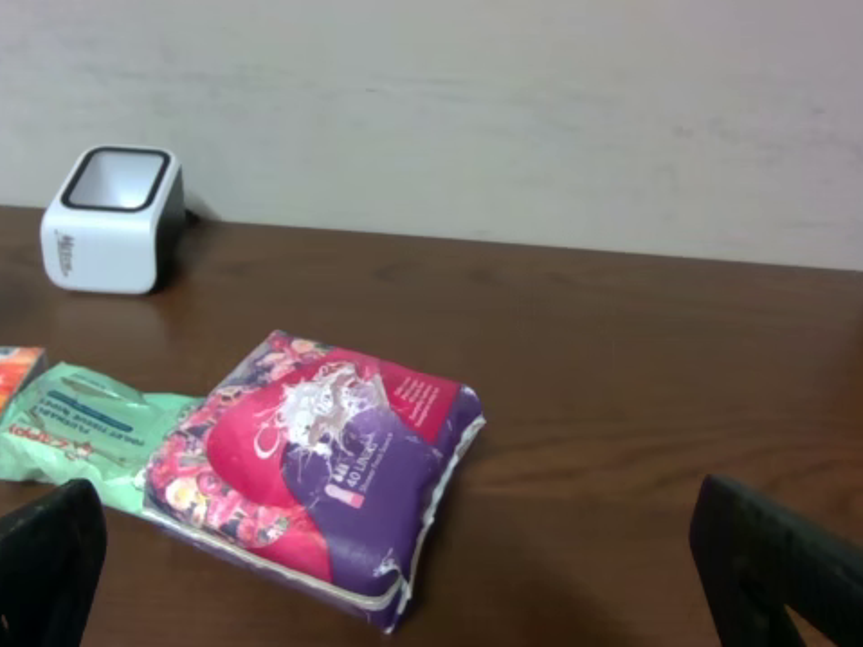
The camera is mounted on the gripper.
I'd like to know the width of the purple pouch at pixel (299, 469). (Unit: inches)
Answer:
roughly 4.7 inches
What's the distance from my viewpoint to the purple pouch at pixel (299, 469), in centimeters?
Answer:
roughly 24.5 centimeters
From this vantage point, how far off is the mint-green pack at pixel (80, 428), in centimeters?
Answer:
roughly 29.7 centimeters
